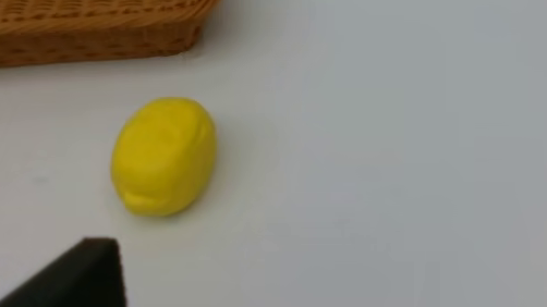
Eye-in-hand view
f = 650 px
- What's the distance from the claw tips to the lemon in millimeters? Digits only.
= 303
